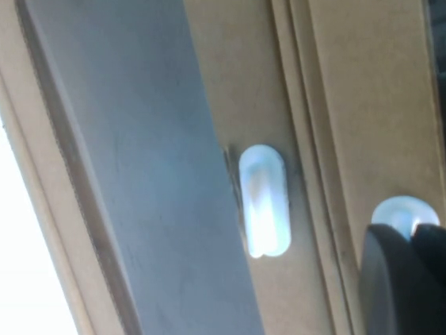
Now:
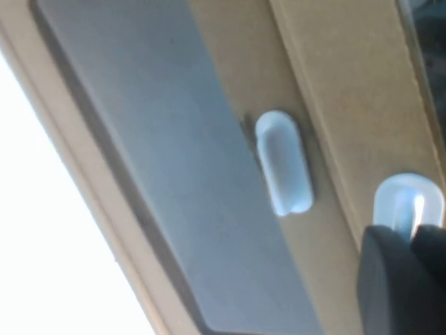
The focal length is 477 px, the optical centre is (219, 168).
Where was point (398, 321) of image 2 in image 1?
on the gripper
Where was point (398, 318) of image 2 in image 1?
on the gripper
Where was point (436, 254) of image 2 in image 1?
on the gripper
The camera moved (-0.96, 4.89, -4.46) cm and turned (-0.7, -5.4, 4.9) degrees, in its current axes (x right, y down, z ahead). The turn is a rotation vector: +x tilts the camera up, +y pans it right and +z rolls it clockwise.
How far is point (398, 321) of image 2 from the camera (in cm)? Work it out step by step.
Match in image 1: it moves with the camera, so can't triangulate
Depth ≈ 4.7 cm
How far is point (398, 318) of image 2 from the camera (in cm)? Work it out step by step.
Match in image 1: it moves with the camera, so can't triangulate
Depth ≈ 4.7 cm
